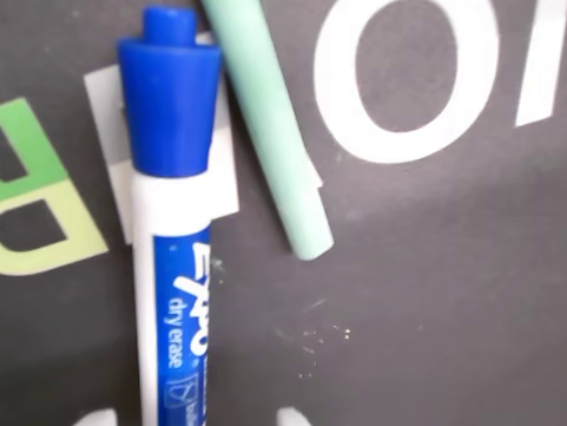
From the camera, how far is the green stick at column 265, row 112?
Options: 43 mm | 81 mm | 22 mm | 12 mm
Answer:
81 mm
Length of the straight line joining the green stick at column 265, row 112 and pixel column 196, row 169?
Options: 34 mm | 18 mm | 124 mm | 65 mm
Answer:
18 mm
Pixel column 19, row 70 — depth?
Options: 8 mm | 18 mm | 38 mm | 81 mm
Answer:
81 mm
Checking: how far is pixel column 196, row 169 from my camera right now?
Options: 79 mm | 133 mm
Answer:
79 mm
